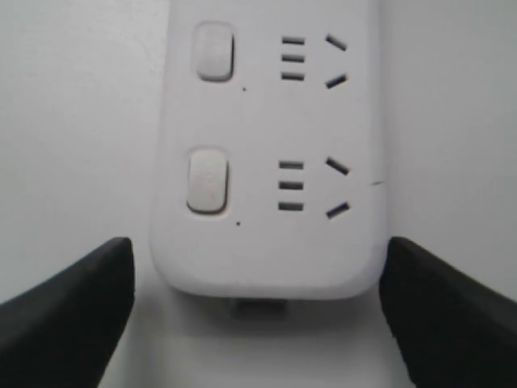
Would the switch at pixel <214, 36> turn out narrow enough for fingers spreading to 30 mm? True or false?
=> true
Say whether the power strip at pixel <270, 208> appears up or down from the switch at pixel <214, 36> in the image.
=> down
